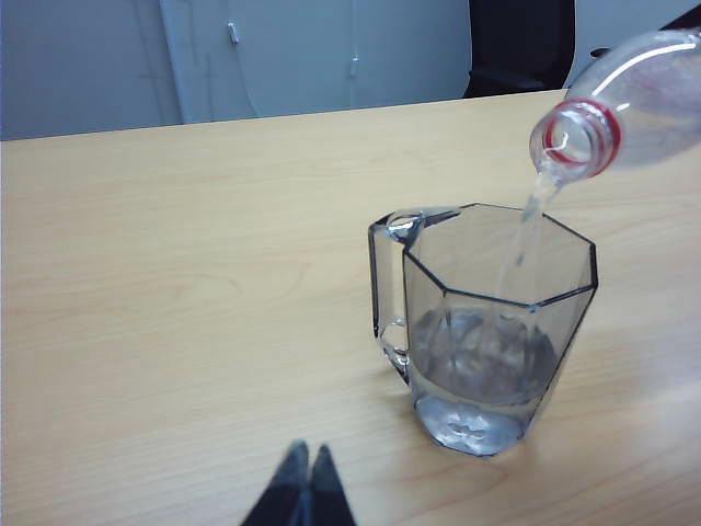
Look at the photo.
distance camera to the spot at pixel 192,274 (centimetres): 38
distance camera to the spot at pixel 487,81 (centimetres): 142
distance camera to the spot at pixel 577,95 (centimetres): 20
distance camera to the spot at pixel 325,98 (centimetres): 187
distance camera to the spot at pixel 556,388 (centimetres): 28
distance camera to the spot at pixel 58,358 (centimetres): 31
